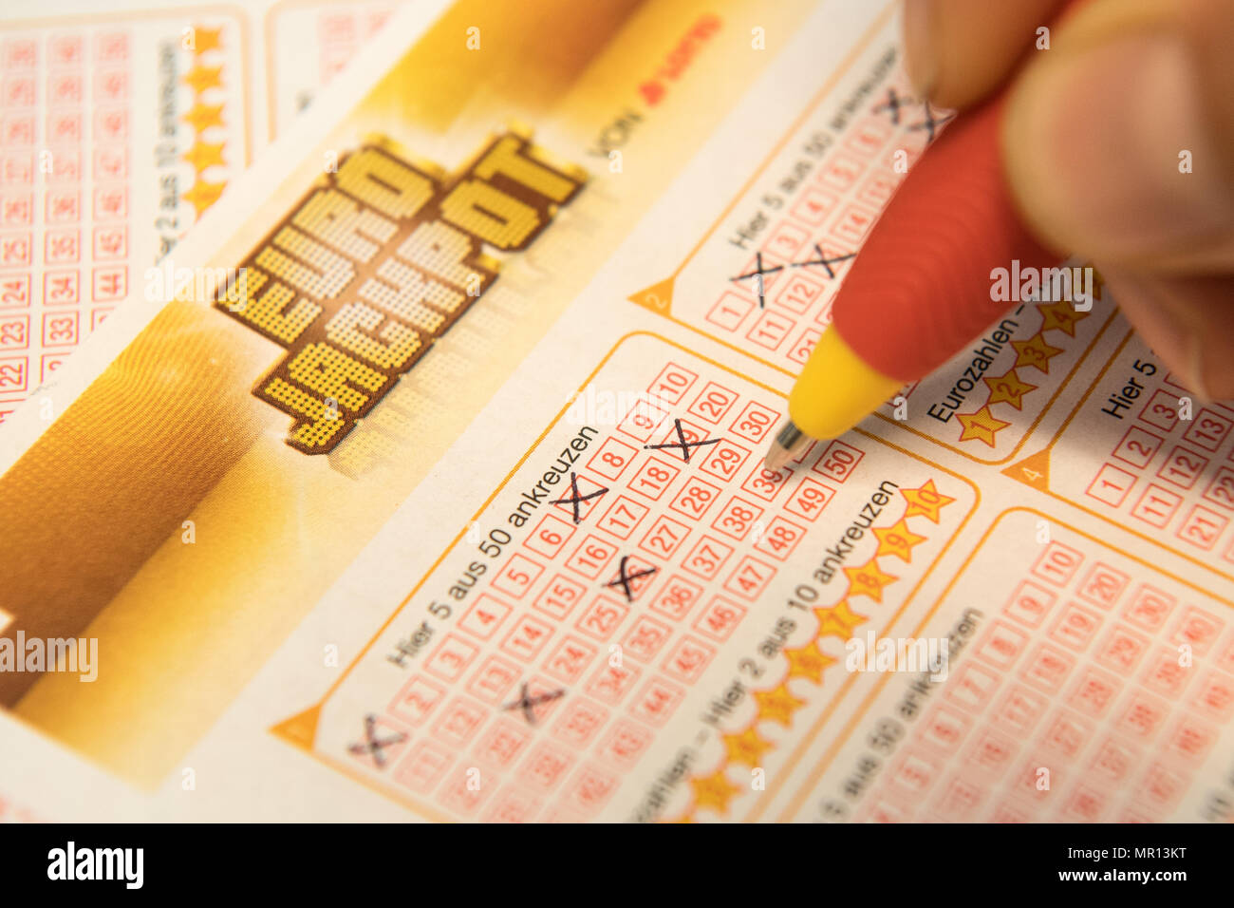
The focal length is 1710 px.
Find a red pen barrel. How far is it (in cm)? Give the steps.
Pixel: (936, 255)
Edge pixels: (881, 372), (1000, 95)
Span in the image = √((1000 - 881)² + (372 - 95)²) = 301 px
Real span ≈ 1.9 cm
Distance = focal length · real span / span in the image = 1710 · 1.9 / 301 = 10.8 cm
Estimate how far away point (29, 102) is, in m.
0.145
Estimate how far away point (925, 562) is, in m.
0.119
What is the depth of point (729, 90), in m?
0.142
